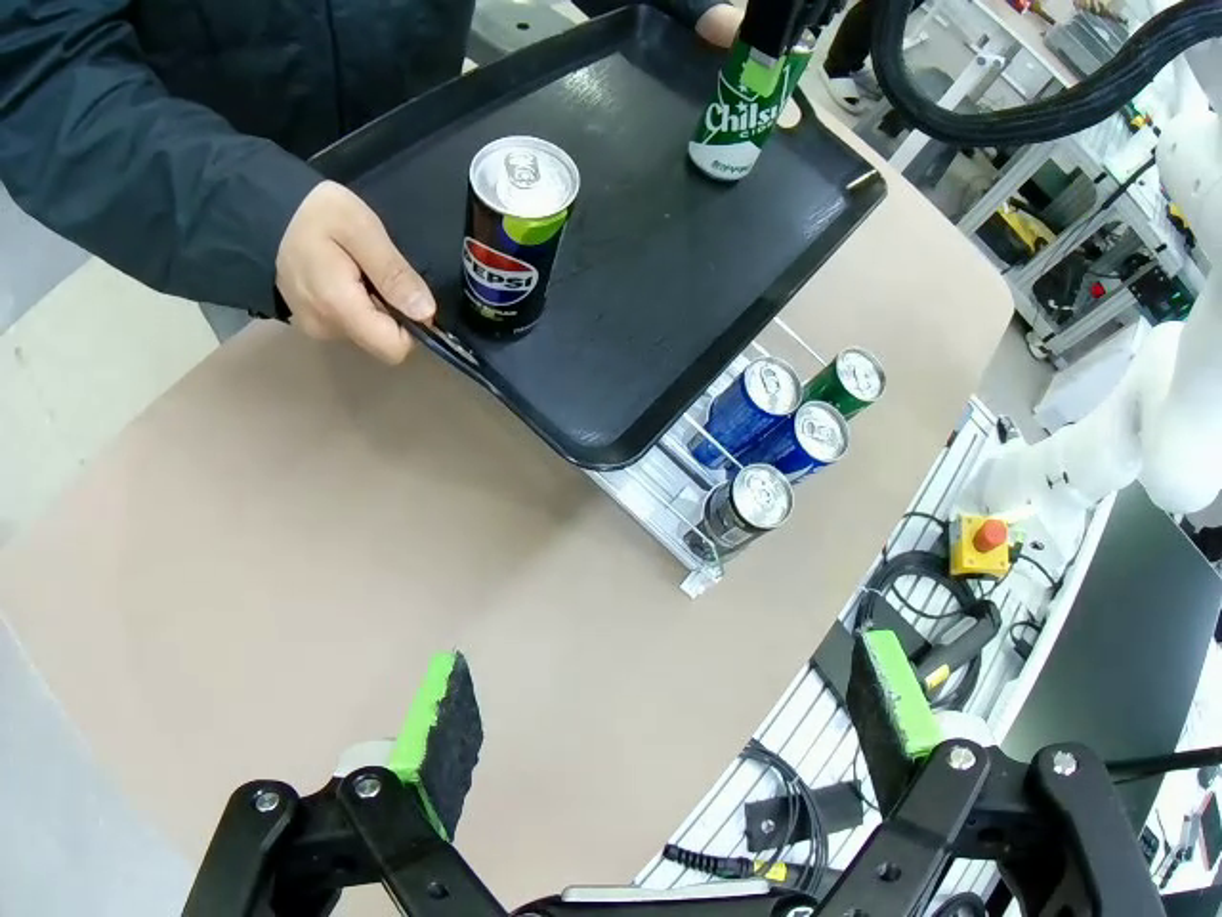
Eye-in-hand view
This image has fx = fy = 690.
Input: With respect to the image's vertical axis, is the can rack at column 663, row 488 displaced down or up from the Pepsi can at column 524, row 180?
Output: Down.
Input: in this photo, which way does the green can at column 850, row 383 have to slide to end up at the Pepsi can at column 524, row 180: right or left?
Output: Left.
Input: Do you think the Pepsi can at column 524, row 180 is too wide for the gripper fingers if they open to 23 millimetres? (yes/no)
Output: Yes.
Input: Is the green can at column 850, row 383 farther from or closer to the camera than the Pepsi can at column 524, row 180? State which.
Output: Farther.
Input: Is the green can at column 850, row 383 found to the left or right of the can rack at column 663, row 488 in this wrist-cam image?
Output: Right.
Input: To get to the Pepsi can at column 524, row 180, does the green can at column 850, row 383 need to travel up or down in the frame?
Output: Up.
